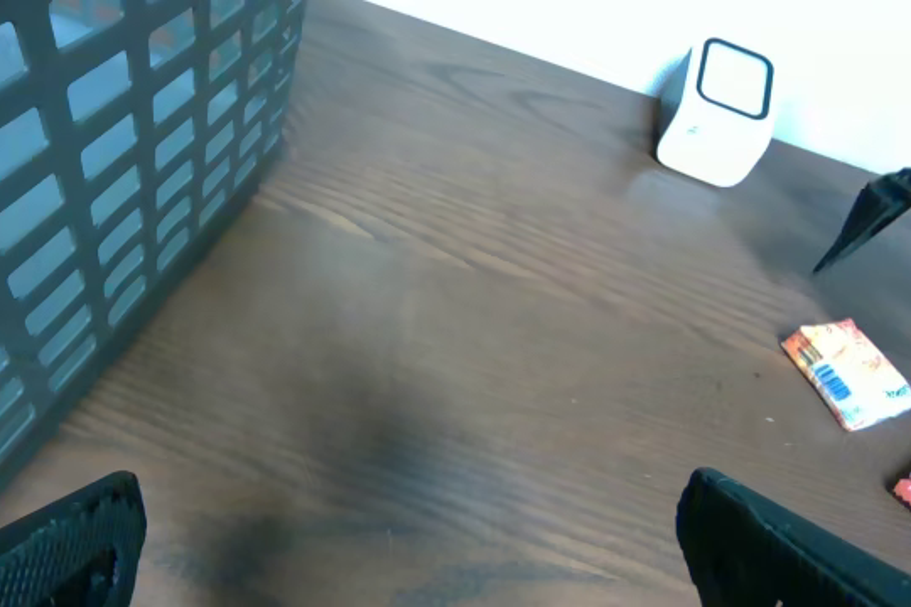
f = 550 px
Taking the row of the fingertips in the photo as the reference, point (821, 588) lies below it.
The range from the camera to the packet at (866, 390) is 14.1 in.
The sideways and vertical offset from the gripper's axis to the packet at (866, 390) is 11.7 in to the right and 5.3 in down.
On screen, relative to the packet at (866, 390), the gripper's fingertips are lower.
